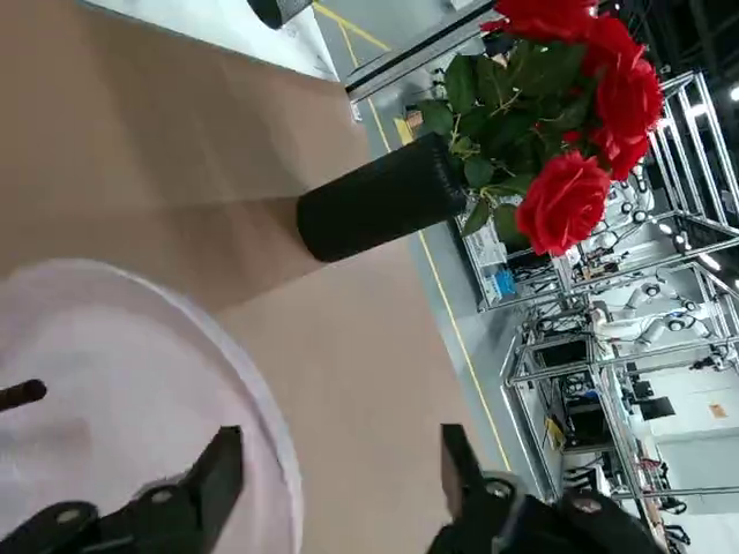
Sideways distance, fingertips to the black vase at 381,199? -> 1.9 cm right
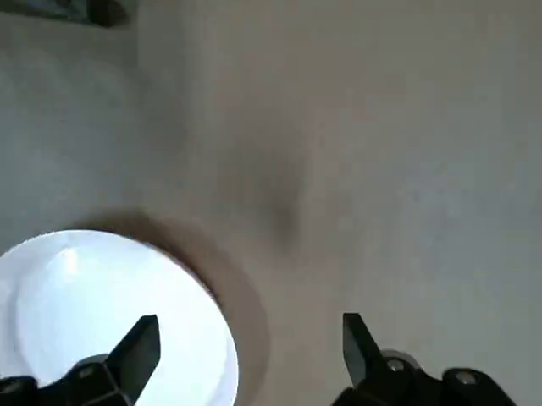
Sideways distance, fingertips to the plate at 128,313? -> 9.4 cm left
